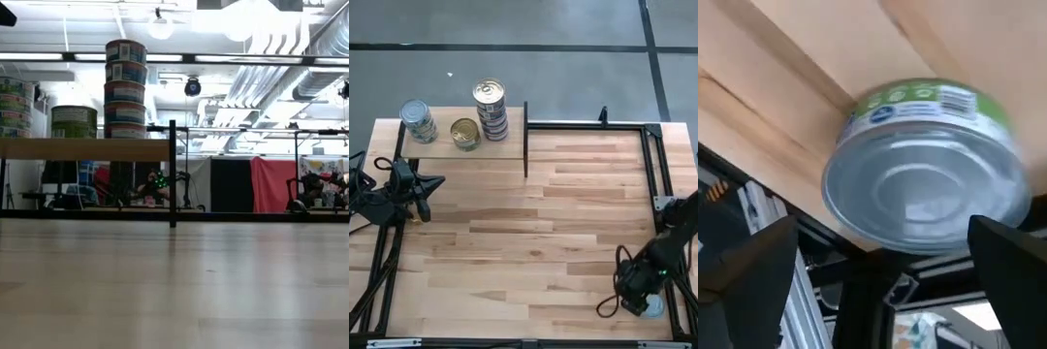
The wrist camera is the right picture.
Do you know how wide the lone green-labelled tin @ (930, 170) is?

8.2 cm

